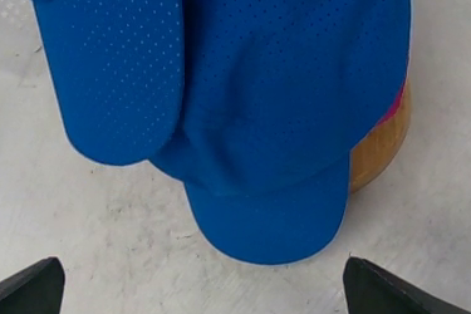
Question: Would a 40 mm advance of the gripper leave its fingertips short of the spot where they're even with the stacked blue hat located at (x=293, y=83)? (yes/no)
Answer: yes

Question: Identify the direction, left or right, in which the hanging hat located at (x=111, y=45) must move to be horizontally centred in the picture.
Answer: right

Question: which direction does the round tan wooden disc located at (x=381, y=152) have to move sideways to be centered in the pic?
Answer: left

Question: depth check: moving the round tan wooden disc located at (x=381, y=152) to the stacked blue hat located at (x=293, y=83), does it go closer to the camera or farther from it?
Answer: closer

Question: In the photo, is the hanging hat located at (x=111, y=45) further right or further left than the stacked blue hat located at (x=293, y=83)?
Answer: left

